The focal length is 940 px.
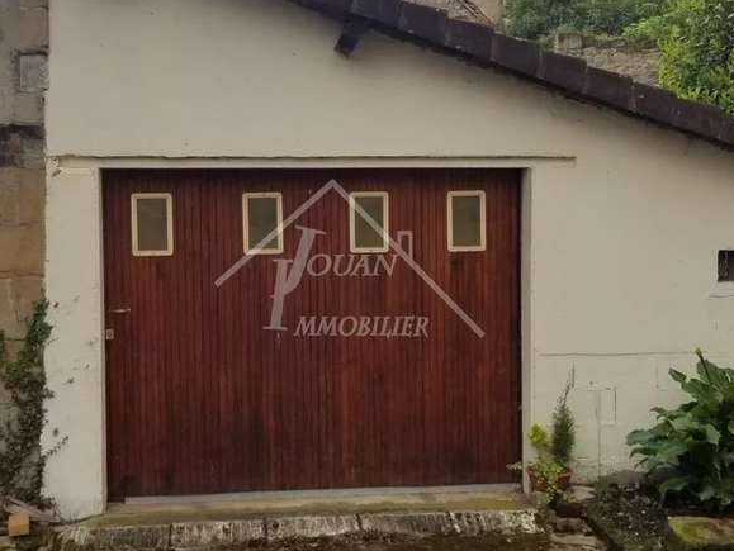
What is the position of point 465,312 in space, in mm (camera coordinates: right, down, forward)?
(640, 237, 6108)

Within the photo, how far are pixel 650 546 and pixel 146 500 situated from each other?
301 cm

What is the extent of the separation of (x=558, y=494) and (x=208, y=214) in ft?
9.13

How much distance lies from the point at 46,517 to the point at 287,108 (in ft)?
9.25

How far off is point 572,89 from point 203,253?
2.47 meters

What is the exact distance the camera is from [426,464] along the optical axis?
6.11 meters

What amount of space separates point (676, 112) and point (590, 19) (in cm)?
2075

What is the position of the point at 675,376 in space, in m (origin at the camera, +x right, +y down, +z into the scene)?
(1.81, 0.60, 5.58)

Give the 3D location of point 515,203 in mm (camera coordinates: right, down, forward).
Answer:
(958, -469, 6086)

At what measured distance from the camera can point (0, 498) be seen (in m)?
5.54

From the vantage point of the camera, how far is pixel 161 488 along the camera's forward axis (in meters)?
5.88

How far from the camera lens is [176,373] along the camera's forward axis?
5861 mm

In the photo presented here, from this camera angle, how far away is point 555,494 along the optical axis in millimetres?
5855

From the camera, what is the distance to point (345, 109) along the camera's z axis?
5.69 metres

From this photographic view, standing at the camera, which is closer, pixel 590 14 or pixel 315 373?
pixel 315 373

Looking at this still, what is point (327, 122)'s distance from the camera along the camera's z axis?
5.68 metres

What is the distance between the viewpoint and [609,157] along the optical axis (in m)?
5.90

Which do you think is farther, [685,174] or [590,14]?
[590,14]

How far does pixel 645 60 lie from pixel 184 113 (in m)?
10.7

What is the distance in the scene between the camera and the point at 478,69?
5.77m

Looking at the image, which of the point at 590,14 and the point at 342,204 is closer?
the point at 342,204
